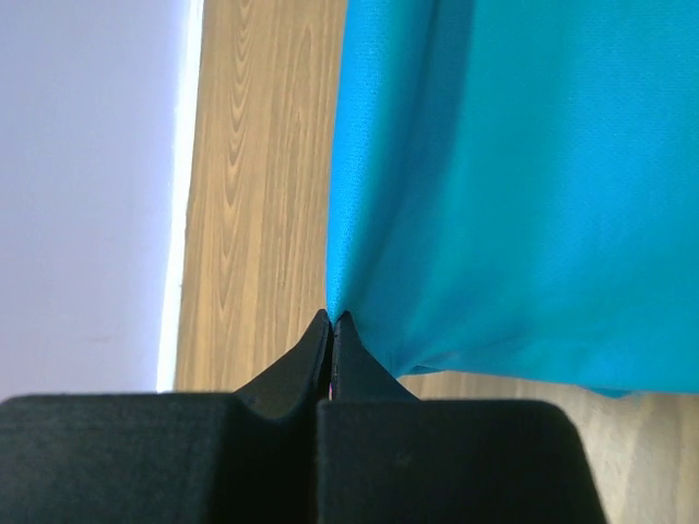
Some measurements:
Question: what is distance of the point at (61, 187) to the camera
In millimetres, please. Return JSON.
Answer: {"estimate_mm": 355}

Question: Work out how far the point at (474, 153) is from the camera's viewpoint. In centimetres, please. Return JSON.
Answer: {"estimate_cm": 16.3}

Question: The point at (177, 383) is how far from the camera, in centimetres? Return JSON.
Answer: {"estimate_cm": 42.1}

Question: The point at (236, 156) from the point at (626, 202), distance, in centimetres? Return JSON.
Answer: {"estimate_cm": 30.5}

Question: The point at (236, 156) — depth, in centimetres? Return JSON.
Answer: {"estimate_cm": 37.3}

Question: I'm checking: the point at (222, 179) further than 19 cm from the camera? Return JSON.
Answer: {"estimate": true}

